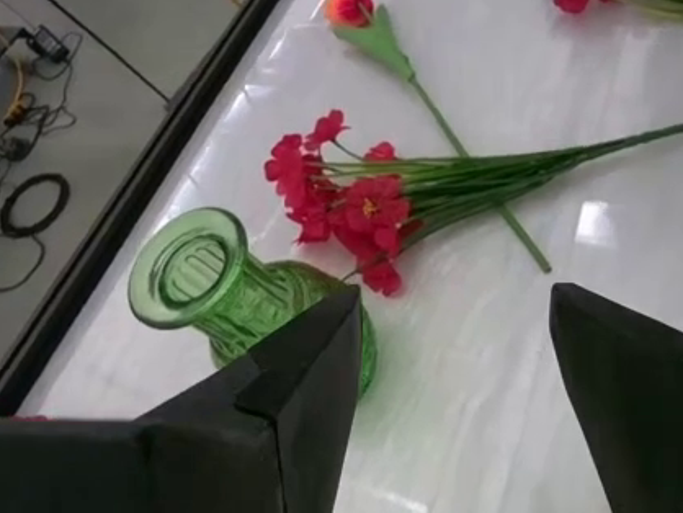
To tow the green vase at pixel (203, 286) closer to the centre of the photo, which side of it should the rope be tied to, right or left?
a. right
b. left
a. right
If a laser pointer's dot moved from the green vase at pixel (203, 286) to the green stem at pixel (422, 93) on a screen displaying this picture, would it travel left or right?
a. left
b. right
b. right
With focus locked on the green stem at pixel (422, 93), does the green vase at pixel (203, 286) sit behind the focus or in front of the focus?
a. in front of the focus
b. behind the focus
a. in front of the focus
